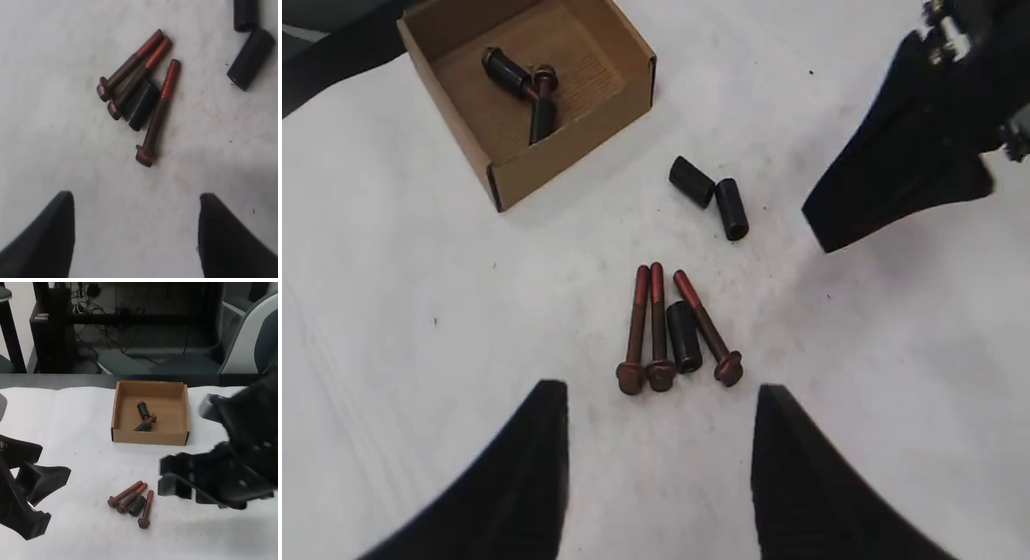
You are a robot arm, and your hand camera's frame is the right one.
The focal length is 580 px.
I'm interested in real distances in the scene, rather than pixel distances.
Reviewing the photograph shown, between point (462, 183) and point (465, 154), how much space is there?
21 millimetres

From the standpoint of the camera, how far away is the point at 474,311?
0.363 metres

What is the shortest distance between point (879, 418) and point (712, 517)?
0.370 feet

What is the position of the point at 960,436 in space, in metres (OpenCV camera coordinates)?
(0.173, 0.103, 0.331)

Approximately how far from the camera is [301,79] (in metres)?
0.457

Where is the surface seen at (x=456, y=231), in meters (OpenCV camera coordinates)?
(-0.136, -0.016, 0.395)

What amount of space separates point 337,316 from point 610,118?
0.225 metres

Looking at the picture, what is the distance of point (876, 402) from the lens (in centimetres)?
34.0

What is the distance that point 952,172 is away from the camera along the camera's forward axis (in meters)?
0.207

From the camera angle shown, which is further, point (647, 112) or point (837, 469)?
point (647, 112)

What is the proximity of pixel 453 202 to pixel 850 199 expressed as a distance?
278 millimetres

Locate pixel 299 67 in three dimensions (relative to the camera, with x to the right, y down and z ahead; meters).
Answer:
(-0.285, -0.150, 0.464)

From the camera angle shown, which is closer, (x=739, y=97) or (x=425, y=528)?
(x=425, y=528)

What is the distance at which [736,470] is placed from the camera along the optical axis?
31.4 cm

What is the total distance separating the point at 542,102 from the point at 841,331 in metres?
0.264

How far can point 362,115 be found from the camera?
444 mm

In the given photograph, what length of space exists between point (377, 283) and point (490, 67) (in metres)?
0.182

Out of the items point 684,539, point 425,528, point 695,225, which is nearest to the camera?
point 425,528

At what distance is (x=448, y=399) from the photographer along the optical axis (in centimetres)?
33.1

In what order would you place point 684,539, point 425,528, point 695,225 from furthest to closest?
point 695,225
point 684,539
point 425,528

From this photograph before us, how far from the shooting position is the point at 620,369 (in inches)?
12.97

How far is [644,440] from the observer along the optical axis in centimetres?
32.2

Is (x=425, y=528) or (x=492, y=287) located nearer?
(x=425, y=528)
